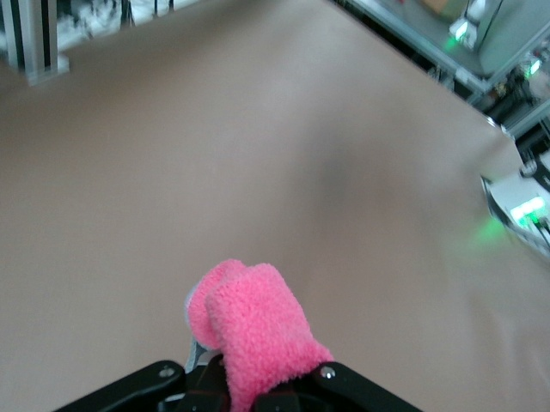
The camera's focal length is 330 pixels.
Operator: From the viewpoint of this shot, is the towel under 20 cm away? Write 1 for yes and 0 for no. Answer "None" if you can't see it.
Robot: 1
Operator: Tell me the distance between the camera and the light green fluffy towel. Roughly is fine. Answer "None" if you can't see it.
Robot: None
